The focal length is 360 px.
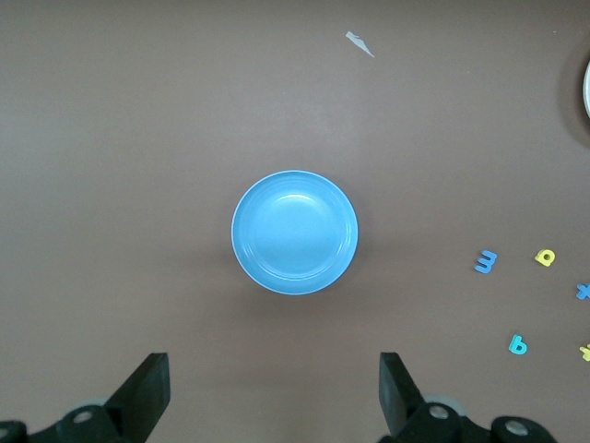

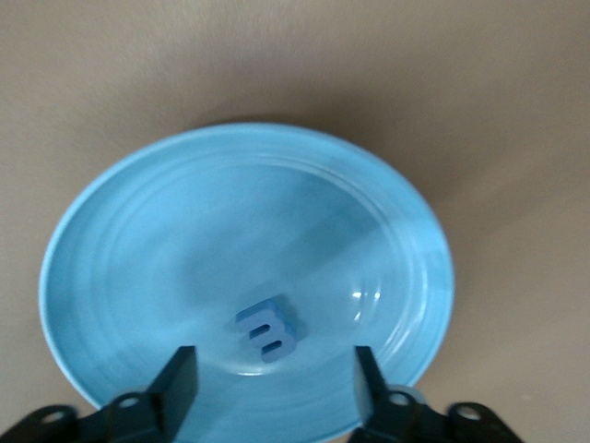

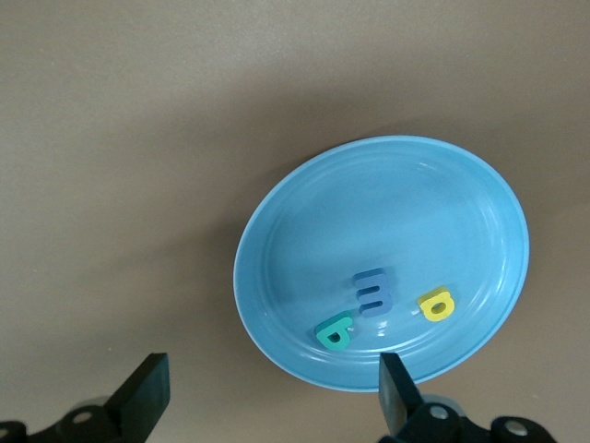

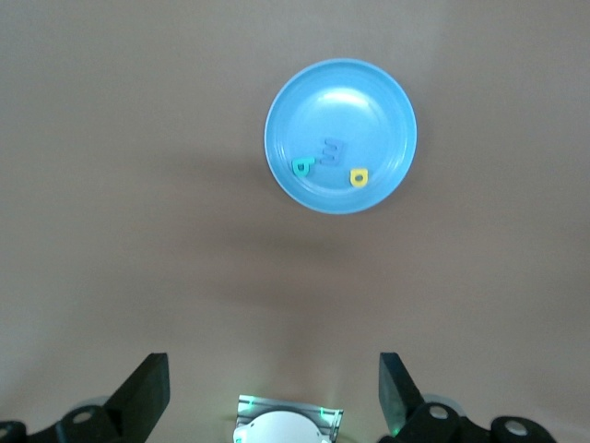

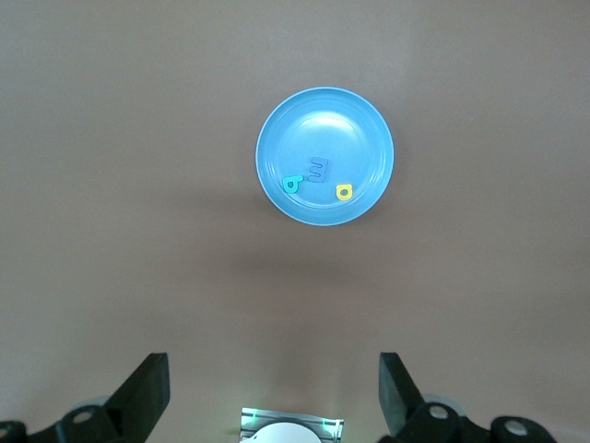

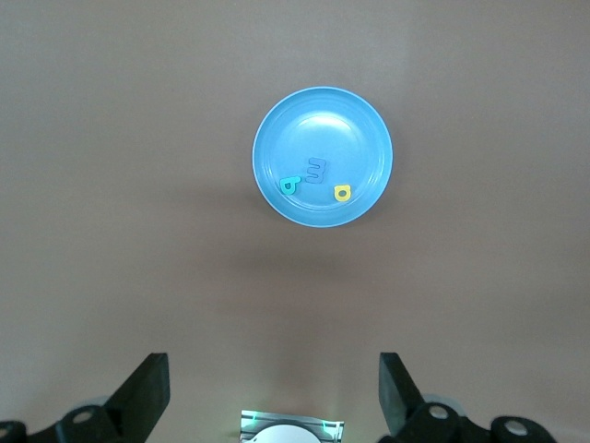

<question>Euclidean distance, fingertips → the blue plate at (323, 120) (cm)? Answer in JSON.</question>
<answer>{"value_cm": 40.5}</answer>
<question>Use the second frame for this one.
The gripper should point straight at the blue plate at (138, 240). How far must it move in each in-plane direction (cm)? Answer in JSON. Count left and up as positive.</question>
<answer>{"left_cm": 6.6, "up_cm": 5.4}</answer>
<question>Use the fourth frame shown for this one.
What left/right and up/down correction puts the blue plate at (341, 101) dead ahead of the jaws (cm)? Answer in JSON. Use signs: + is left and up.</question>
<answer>{"left_cm": -6.7, "up_cm": 19.6}</answer>
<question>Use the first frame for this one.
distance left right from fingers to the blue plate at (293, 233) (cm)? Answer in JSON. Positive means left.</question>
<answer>{"left_cm": -0.3}</answer>
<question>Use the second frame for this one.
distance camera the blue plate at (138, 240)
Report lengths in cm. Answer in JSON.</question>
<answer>{"value_cm": 17.0}</answer>
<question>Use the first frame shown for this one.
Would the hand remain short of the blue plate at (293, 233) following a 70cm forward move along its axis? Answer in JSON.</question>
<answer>{"value": false}</answer>
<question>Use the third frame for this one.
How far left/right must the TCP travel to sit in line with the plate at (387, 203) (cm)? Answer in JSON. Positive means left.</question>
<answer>{"left_cm": -7.0}</answer>
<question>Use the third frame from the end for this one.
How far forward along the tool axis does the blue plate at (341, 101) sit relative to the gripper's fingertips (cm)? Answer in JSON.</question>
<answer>{"value_cm": 31.9}</answer>
